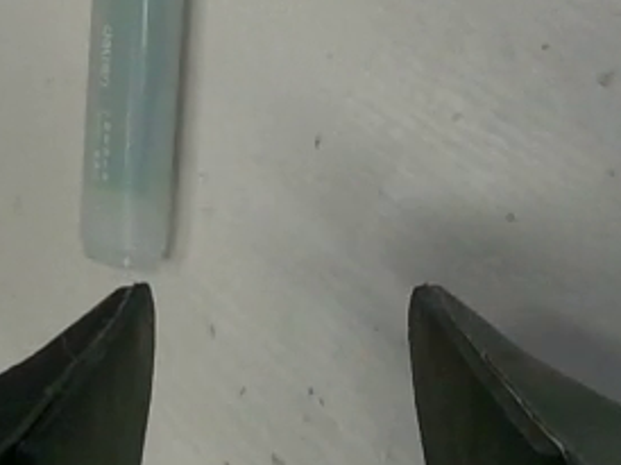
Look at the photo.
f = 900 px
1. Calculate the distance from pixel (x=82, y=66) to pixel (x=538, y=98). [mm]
117 mm
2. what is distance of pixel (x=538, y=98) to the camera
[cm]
15.9 cm
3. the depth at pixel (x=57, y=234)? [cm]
23.4 cm
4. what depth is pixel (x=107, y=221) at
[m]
0.208 m
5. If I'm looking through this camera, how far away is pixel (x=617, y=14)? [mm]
149 mm
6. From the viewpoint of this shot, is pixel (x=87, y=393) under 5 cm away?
no
